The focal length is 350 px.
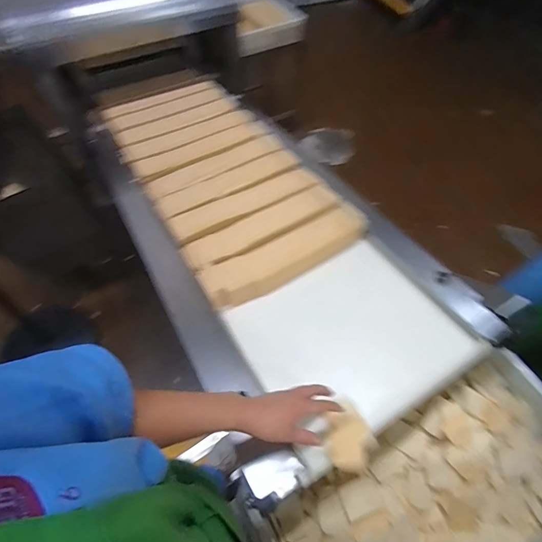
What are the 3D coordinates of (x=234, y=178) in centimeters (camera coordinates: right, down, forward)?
(-9.6, -25.0, 94.1)

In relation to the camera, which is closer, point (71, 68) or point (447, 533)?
point (447, 533)

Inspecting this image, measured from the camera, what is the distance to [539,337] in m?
0.777

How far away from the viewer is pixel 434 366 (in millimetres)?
659

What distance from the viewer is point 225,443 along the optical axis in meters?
1.336

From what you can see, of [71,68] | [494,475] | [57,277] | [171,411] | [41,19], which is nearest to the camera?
[171,411]

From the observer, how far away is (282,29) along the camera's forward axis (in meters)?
1.876

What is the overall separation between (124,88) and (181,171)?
23.67 inches

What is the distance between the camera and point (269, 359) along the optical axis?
696 millimetres

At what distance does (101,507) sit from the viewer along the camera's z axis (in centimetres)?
23.5

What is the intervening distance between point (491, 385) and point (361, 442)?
0.467m

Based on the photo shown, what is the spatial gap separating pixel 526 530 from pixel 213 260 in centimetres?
82.3

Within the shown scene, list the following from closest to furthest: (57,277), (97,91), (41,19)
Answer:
(41,19) < (97,91) < (57,277)

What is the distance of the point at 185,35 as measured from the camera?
3.814ft

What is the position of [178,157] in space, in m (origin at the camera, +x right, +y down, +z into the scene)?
(-0.265, -0.327, 1.013)

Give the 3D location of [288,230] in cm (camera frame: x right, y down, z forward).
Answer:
(4.1, -9.3, 80.4)

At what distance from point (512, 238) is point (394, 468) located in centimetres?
201.4

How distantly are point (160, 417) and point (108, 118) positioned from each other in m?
1.096

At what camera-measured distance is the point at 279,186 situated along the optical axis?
90.6 cm

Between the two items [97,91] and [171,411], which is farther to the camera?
[97,91]

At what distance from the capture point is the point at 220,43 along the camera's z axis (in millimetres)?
1248
